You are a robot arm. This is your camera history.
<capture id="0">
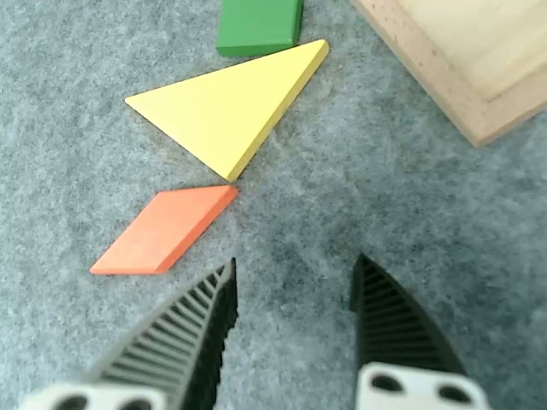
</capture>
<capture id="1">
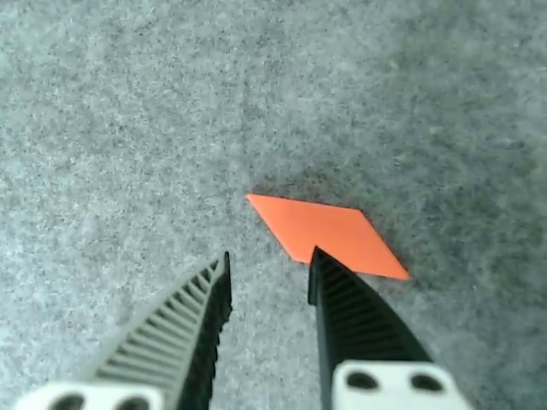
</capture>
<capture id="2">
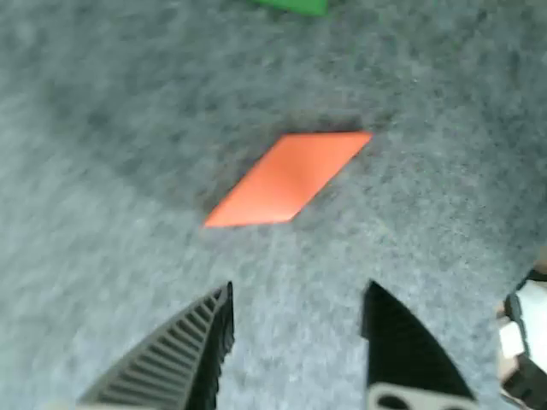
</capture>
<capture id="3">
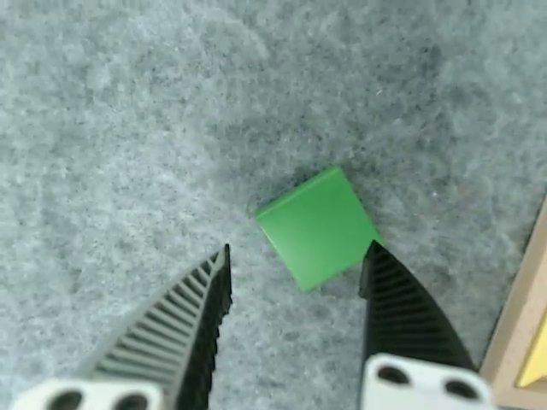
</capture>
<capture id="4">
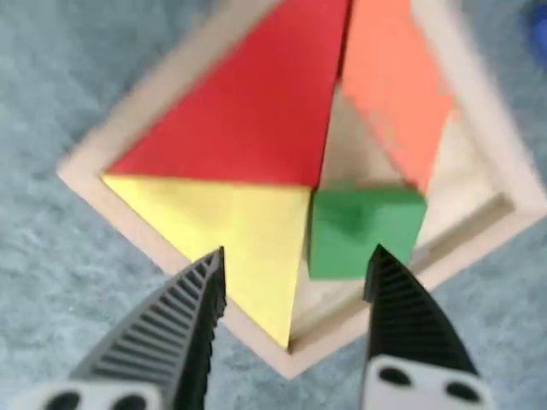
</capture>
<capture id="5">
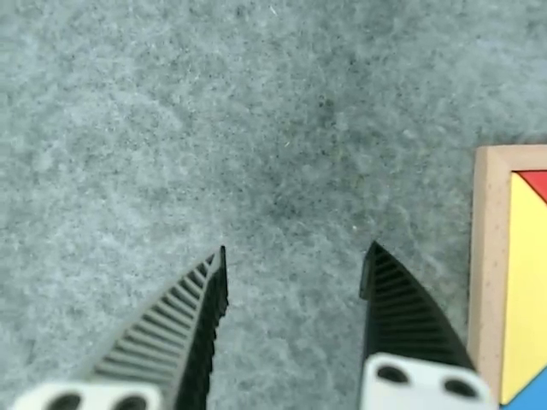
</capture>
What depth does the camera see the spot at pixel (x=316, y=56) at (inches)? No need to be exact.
6
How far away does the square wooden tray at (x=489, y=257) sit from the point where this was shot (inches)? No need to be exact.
6
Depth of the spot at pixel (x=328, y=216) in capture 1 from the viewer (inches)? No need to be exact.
6
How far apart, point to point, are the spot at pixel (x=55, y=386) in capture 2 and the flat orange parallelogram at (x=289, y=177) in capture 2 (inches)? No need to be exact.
7
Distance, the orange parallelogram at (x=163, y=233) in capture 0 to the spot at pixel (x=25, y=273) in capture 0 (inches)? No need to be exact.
3
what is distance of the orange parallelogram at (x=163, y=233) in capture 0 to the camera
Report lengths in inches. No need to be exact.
6
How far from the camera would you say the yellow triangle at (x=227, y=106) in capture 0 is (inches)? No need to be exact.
6
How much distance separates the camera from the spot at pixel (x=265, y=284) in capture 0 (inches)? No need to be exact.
6
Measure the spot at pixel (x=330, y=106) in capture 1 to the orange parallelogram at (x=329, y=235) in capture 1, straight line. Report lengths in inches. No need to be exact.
2
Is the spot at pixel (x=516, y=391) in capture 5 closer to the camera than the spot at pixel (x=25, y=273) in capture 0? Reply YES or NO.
YES
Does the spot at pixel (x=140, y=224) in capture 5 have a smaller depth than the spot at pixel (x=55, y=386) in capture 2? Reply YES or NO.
YES
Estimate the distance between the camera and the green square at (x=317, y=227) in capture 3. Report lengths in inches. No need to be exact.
5
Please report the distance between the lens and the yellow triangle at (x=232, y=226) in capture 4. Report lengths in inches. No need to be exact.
5
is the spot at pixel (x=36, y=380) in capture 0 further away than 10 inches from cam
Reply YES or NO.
NO
